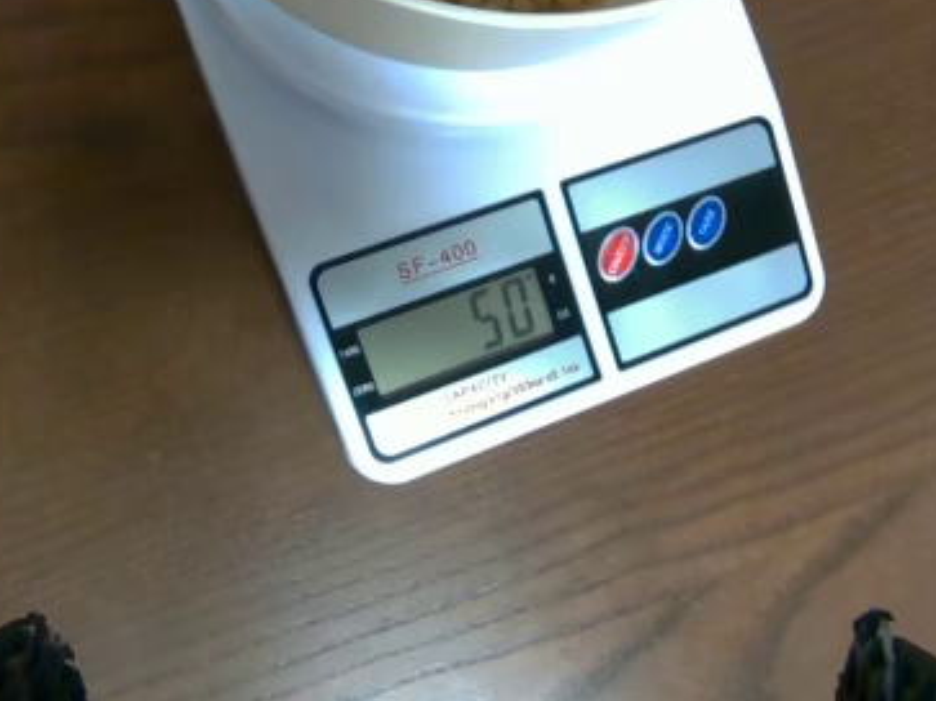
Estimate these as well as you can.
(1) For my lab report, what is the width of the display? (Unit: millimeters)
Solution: 19 millimetres
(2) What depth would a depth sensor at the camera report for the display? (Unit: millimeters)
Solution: 227 millimetres
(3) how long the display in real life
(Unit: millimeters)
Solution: 50 millimetres
